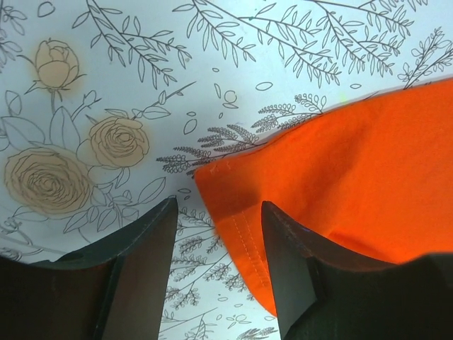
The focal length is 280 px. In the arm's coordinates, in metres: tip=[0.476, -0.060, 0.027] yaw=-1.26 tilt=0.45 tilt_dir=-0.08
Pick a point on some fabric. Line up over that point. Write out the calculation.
Fabric: at (362, 173)
Going straight down, the gripper lands at: (216, 201)
Offset right in the picture: about 0.087 m
Offset up in the picture: about 0.011 m
Picture right, in the arm's axes = (cos(yaw), sin(yaw)) = (cos(-1.26), sin(-1.26)) = (0.306, -0.952)
Picture up, in the arm's axes = (-sin(yaw), cos(yaw)) = (0.952, 0.306)
Move = offset right * picture right + offset up * picture up = 0.087 * (0.306, -0.952) + 0.011 * (0.952, 0.306) = (0.037, -0.079) m
Goal = tip + move = (0.476, -0.060) + (0.037, -0.079) = (0.513, -0.139) m
Length of the move = sqrt(0.037^2 + (-0.079)^2) = 0.087 m
Lined up before the move (within 0.02 m)? 0.087 >= 0.02, so no
